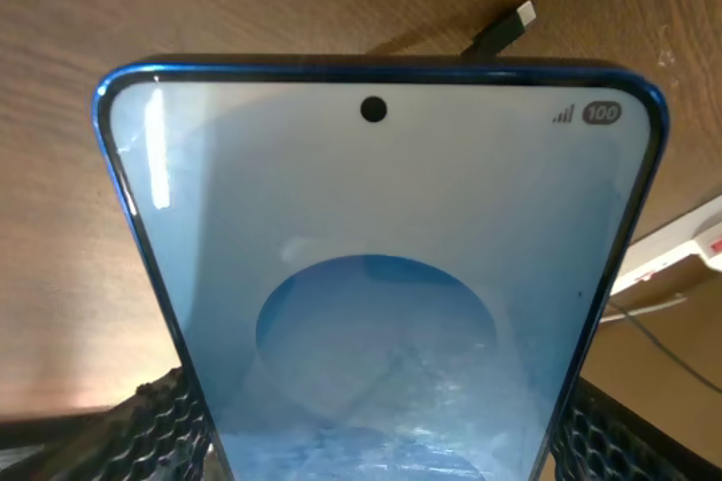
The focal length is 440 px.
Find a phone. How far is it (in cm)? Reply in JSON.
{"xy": [382, 207], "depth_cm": 6.4}
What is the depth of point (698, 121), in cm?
28.2
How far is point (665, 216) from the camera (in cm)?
40.9
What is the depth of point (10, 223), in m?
0.18
